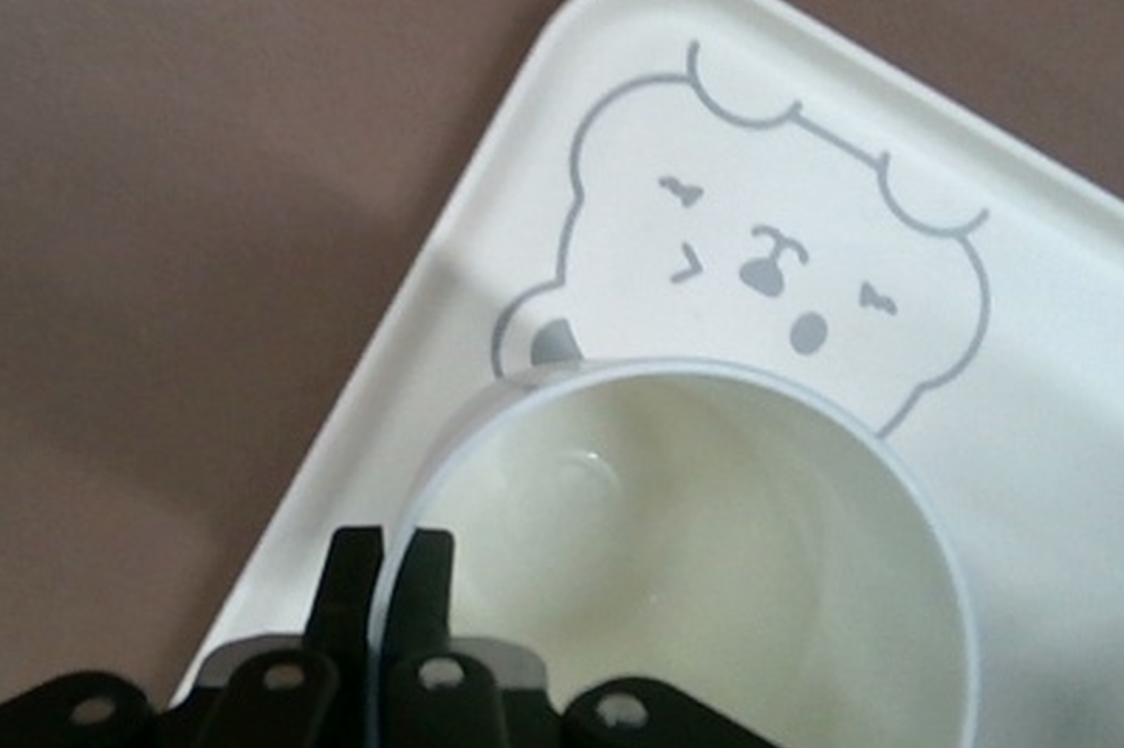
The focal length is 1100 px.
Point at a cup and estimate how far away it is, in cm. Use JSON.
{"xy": [690, 523], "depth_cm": 19.6}
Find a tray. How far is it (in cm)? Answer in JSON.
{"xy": [704, 179], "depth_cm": 24.2}
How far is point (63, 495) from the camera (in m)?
0.236
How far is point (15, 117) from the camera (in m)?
0.236
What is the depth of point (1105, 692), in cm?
24.9
